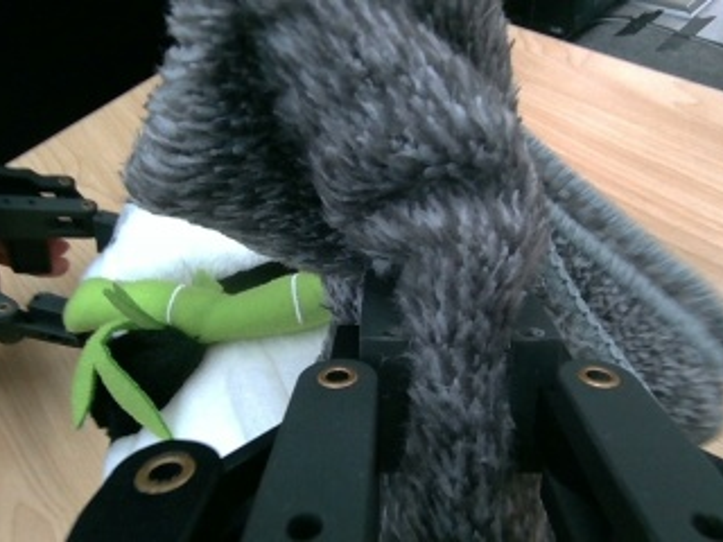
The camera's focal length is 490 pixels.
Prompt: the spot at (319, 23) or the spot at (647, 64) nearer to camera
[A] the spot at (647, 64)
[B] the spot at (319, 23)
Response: B

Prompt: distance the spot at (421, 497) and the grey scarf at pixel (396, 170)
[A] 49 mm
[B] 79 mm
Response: A

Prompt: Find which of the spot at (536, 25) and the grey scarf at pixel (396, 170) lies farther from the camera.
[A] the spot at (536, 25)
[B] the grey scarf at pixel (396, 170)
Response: A

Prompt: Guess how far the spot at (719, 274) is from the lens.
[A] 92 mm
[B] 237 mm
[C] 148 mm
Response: B

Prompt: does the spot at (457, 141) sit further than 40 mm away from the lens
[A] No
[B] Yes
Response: B

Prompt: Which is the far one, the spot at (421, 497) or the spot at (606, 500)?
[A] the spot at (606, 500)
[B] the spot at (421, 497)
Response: B

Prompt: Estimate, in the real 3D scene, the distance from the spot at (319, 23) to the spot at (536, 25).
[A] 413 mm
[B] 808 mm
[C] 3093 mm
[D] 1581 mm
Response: D

